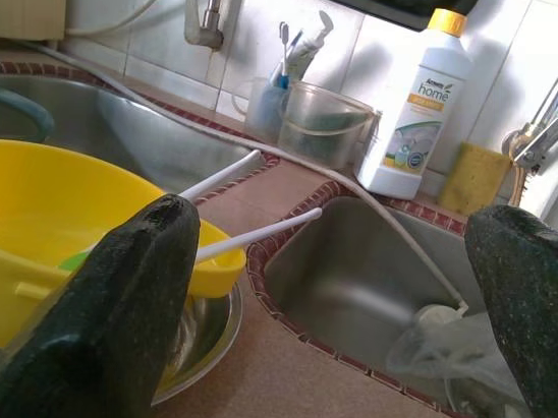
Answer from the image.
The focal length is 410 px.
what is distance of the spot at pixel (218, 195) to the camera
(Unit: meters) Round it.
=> 0.39m from the camera.
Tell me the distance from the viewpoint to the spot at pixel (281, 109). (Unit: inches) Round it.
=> Maybe 22in.
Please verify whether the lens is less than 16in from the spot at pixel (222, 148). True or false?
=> false
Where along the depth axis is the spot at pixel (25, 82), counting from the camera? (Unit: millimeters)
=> The camera is 602mm from the spot at pixel (25, 82).
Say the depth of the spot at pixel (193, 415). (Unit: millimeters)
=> It's 177mm away.
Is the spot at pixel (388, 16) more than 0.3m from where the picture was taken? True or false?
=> true
